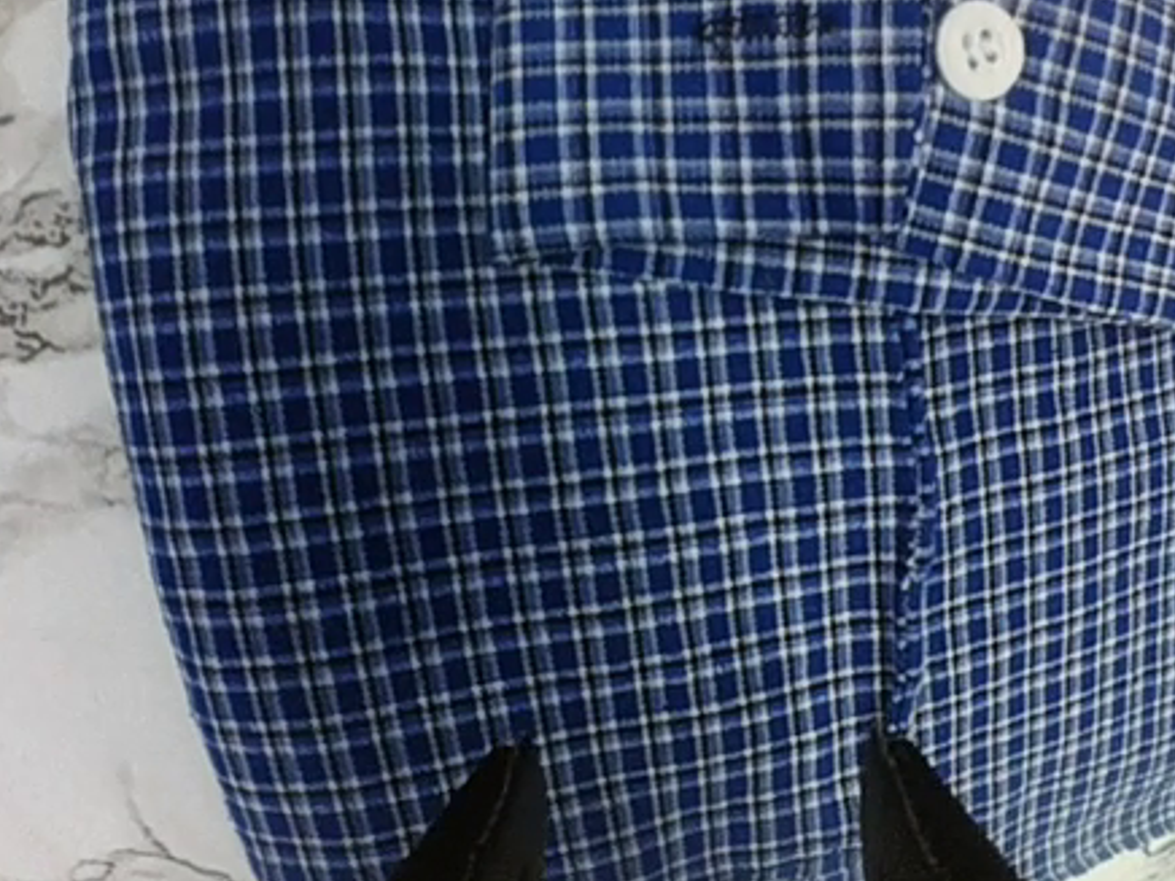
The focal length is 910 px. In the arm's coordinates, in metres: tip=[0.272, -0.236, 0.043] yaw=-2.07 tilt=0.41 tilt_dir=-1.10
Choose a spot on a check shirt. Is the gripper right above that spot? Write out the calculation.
Check shirt: at (656, 389)
Where the gripper would land: (657, 682)
Offset right in the image ~ 0.002 m
Offset up in the image ~ 0.041 m
Image right, in the arm's axes = (cos(yaw), sin(yaw)) = (cos(-2.07), sin(-2.07)) = (-0.479, -0.878)
Image up, in the arm's axes = (-sin(yaw), cos(yaw)) = (0.878, -0.479)
Move = offset right * image right + offset up * image up = 0.002 * (-0.479, -0.878) + 0.041 * (0.878, -0.479) = (0.035, -0.021) m
Target = tip + move = (0.272, -0.236) + (0.035, -0.021) = (0.307, -0.257) m
Distance to move = sqrt(0.035**2 + (-0.021)**2) = 0.041 m
Lined up (within 0.02 m)? 0.041 >= 0.02, so no
